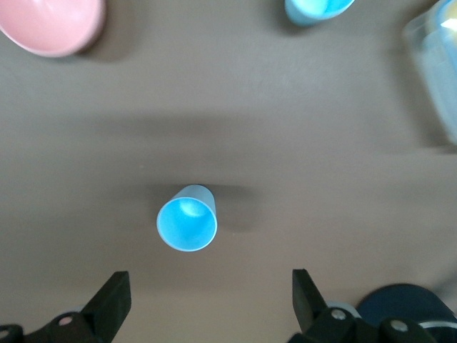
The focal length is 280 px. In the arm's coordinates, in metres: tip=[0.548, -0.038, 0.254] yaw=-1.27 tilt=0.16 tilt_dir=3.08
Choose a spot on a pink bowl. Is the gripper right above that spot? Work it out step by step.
Pink bowl: at (50, 28)
Going straight down, the gripper lands at: (231, 165)
Offset right in the image ≈ -0.238 m
Offset up in the image ≈ 0.191 m
Image right, in the arm's axes = (cos(yaw), sin(yaw)) = (cos(-1.27), sin(-1.27)) = (0.296, -0.955)
Image up, in the arm's axes = (-sin(yaw), cos(yaw)) = (0.955, 0.296)
Move = offset right × image right + offset up × image up = -0.238 × (0.296, -0.955) + 0.191 × (0.955, 0.296) = (0.112, 0.284) m
New position = tip + move = (0.548, -0.038) + (0.112, 0.284) = (0.660, 0.246) m
Length of the move = √(0.112² + 0.284²) = 0.305 m
Lined up (within 0.02 m)? 0.305 ≥ 0.02, so no
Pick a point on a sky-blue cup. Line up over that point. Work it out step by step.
Sky-blue cup: at (186, 219)
Going straight down, the gripper lands at: (231, 165)
Offset right in the image ≈ -0.070 m
Offset up in the image ≈ -0.085 m
Image right, in the arm's axes = (cos(yaw), sin(yaw)) = (cos(-1.27), sin(-1.27)) = (0.296, -0.955)
Image up, in the arm's axes = (-sin(yaw), cos(yaw)) = (0.955, 0.296)
Move = offset right × image right + offset up × image up = -0.070 × (0.296, -0.955) + (-0.085) × (0.955, 0.296) = (-0.102, 0.042) m
New position = tip + move = (0.548, -0.038) + (-0.102, 0.042) = (0.446, 0.004) m
Length of the move = √((-0.102)² + 0.042²) = 0.110 m
Lined up before the move (within 0.02 m)? 0.110 ≥ 0.02, so no
